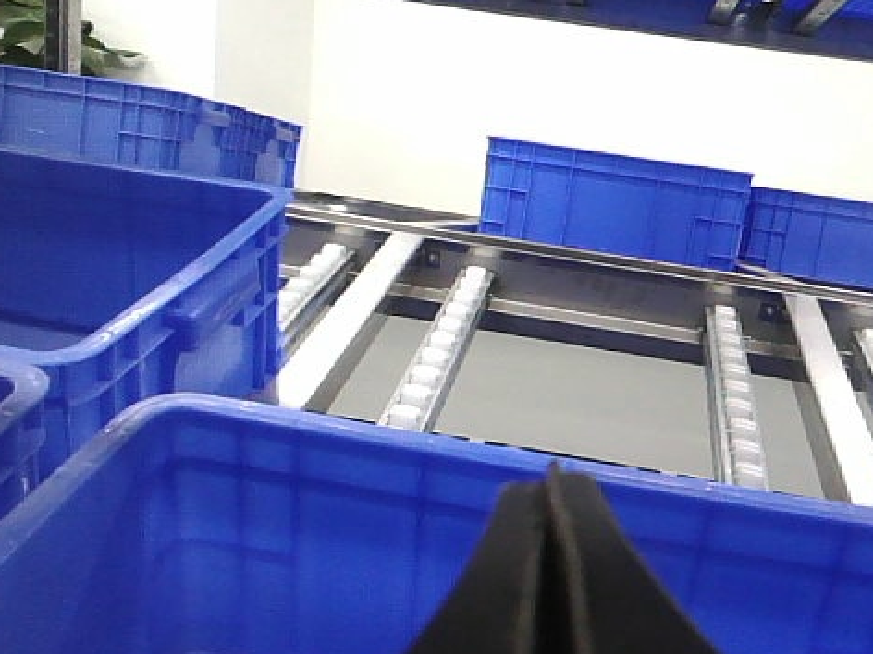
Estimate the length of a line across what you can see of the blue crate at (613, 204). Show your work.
Physical span ≈ 42.7 cm
Edges: (485, 185), (743, 223)
Span in pixels = sqrt((743 - 485)^2 + (223 - 185)^2) = 261 px
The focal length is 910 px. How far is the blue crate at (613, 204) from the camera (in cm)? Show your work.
Depth = focal length * physical span / span in pixels = 910 * 42.7 / 261 = 148.9 cm
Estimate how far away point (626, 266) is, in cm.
112.4
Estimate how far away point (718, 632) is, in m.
0.466
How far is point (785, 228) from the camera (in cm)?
182.6
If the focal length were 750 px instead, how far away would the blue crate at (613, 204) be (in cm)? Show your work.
Depth = focal length * physical span / span in pixels = 750 * 42.7 / 261 = 122.7 cm
